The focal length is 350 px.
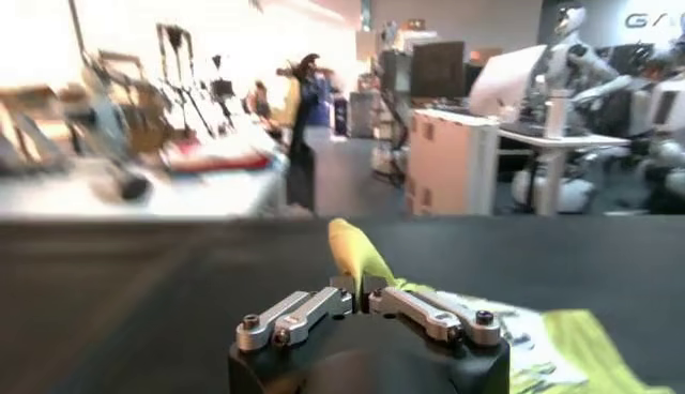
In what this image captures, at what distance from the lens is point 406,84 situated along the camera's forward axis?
3.101 metres

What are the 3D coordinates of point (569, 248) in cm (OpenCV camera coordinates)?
(34.2, 7.6, 52.6)

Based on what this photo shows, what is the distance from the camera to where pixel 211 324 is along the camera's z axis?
1.213ft

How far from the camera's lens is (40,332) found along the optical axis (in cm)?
35.9

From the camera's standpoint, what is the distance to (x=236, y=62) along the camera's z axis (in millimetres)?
6042

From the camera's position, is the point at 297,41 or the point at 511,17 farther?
the point at 511,17

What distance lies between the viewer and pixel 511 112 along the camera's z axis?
74.14 inches

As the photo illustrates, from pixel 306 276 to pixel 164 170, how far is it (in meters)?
0.690

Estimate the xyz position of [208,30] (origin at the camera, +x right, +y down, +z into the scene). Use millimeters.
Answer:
(-2258, -2801, 5837)

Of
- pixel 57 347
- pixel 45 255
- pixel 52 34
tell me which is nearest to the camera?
pixel 57 347

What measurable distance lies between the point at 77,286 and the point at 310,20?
21.747 ft

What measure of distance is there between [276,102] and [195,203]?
5.999m

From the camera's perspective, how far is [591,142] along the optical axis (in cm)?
135.3

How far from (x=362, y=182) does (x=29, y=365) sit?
3449mm

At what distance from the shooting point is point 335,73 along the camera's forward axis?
21.535 ft

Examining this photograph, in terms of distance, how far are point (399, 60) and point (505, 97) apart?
43.29 inches

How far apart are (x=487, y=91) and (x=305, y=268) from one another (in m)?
2.659

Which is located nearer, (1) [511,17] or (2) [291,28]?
(2) [291,28]

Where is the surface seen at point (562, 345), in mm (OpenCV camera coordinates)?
(212, 142, 337)

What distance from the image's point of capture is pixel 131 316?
1.252 ft

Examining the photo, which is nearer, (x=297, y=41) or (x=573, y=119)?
(x=573, y=119)

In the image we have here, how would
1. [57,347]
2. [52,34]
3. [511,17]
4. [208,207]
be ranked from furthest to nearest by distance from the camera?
[511,17] > [52,34] > [208,207] > [57,347]

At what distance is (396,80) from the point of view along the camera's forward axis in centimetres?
311.4
